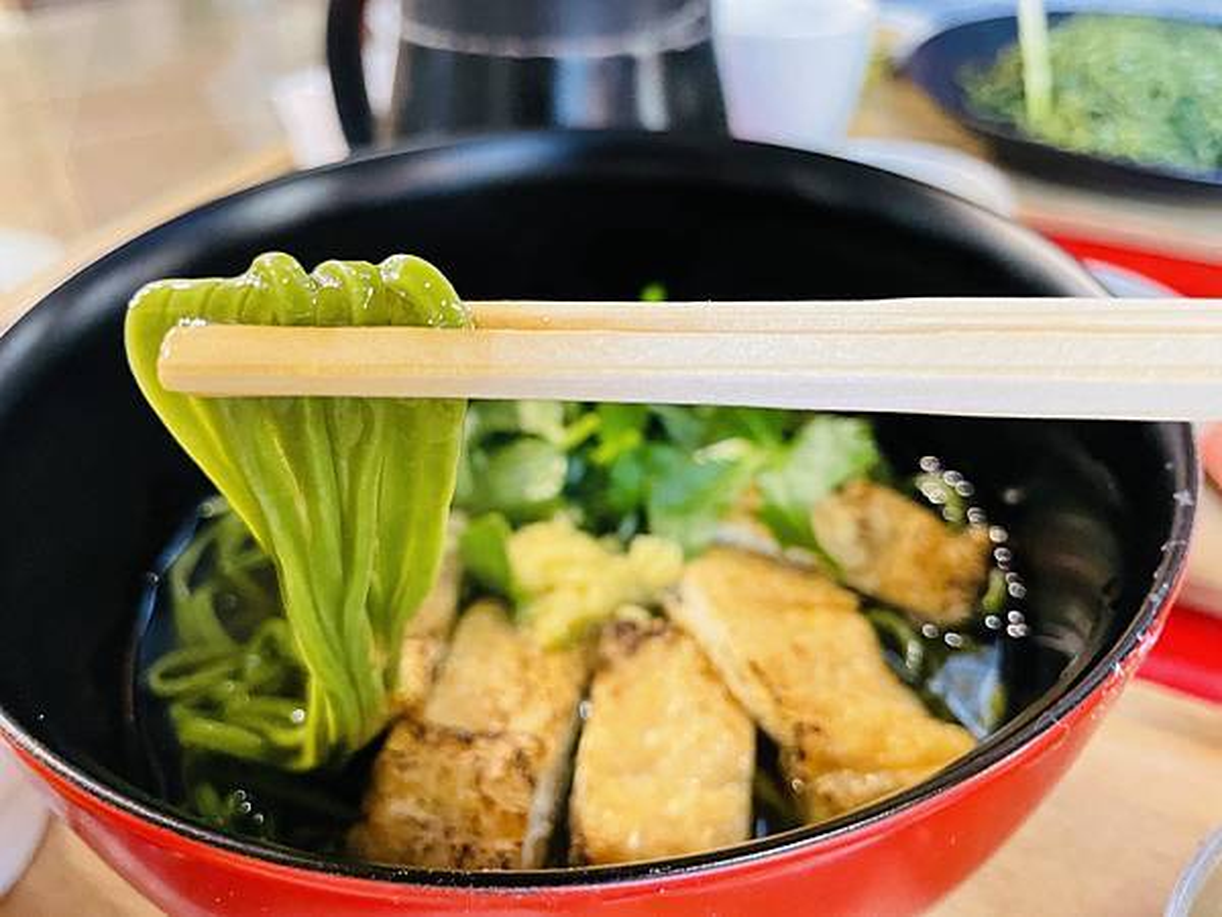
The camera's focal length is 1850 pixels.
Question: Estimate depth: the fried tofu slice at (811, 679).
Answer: 287mm

